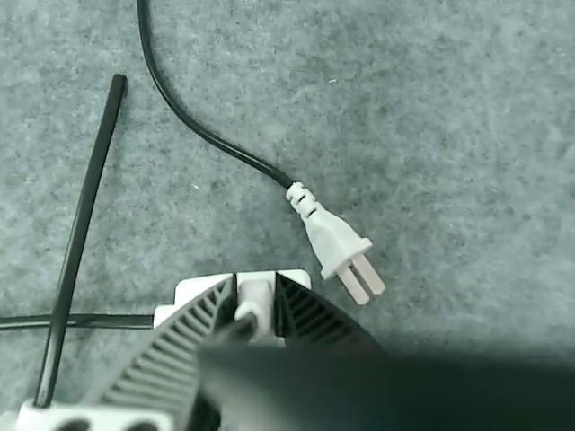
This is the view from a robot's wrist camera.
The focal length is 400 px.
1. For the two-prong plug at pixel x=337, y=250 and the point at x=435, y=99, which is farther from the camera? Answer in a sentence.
The point at x=435, y=99 sits farther back.
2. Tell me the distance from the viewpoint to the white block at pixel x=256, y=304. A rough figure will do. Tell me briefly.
Looks like 12 cm.
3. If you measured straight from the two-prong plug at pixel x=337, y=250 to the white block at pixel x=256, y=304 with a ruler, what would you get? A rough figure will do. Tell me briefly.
Around 4 cm.
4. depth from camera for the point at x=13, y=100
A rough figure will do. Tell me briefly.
16 cm.
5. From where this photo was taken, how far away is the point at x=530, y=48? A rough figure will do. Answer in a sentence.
That's 18 cm.
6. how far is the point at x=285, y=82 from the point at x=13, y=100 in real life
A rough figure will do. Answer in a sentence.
It comes to 11 cm.
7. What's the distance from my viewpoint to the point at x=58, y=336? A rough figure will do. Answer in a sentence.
Its depth is about 15 cm.
